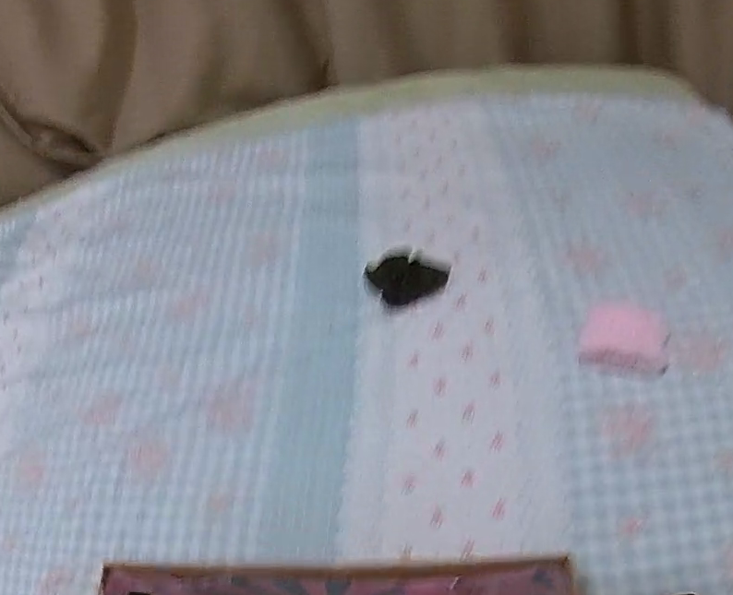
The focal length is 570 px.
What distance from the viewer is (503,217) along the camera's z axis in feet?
1.945

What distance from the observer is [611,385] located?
0.433 metres

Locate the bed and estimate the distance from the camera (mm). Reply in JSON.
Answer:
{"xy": [222, 382], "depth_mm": 526}

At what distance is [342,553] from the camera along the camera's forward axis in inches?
15.32

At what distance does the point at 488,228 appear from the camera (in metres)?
0.585

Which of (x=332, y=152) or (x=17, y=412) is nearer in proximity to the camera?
(x=17, y=412)

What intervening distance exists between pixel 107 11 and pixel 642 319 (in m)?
0.882

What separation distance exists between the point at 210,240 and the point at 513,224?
0.355m

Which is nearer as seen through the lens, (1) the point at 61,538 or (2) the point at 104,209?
(1) the point at 61,538

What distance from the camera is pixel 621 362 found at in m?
0.437

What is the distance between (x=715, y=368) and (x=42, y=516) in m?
0.647

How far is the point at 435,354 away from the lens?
0.493 m

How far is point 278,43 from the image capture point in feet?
2.859

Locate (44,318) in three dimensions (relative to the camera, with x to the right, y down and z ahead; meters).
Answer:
(-0.429, 0.006, 0.675)

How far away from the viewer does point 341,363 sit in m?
0.508

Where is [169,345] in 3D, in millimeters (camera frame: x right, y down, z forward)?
(-209, 44, 578)

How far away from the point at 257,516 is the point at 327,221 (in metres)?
0.346
